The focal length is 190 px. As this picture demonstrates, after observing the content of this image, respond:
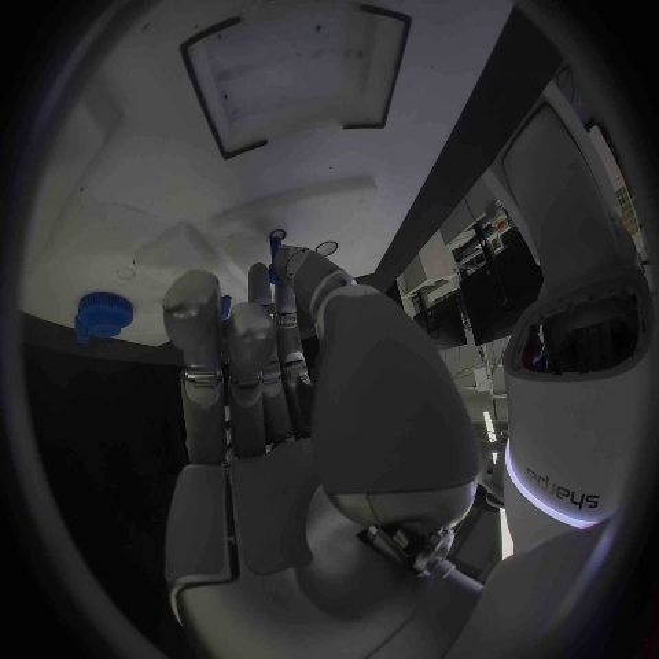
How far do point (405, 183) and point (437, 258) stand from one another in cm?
151.5

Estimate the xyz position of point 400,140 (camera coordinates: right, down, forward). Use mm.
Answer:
(44, -88, 82)

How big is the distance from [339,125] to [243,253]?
0.338 feet

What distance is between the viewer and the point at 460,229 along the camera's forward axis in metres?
0.75

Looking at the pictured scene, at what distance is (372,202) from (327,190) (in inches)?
1.53

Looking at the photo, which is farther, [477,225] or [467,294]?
[467,294]

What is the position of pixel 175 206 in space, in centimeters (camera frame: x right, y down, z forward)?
(-8.3, -5.4, 7.4)

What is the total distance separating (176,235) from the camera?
3.52 inches

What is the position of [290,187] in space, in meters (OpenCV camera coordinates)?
(-0.021, -0.067, 0.097)

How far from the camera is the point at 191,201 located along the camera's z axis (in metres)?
0.08

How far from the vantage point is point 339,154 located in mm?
85

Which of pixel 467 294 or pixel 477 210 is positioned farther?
pixel 467 294

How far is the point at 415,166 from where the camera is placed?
0.334 feet

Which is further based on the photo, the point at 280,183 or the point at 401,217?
the point at 401,217

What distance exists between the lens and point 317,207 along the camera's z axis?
0.11 metres

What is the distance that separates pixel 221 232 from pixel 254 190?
34mm

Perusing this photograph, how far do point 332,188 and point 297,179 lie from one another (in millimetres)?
23

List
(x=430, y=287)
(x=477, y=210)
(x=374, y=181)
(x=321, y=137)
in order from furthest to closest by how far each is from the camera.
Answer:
(x=430, y=287) > (x=477, y=210) > (x=374, y=181) > (x=321, y=137)

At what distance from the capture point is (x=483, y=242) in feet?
2.29

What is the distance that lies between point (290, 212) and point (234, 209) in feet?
0.12

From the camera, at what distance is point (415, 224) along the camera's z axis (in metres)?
0.18

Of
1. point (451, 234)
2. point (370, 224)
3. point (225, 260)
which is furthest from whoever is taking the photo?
point (451, 234)

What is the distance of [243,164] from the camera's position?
7.4cm
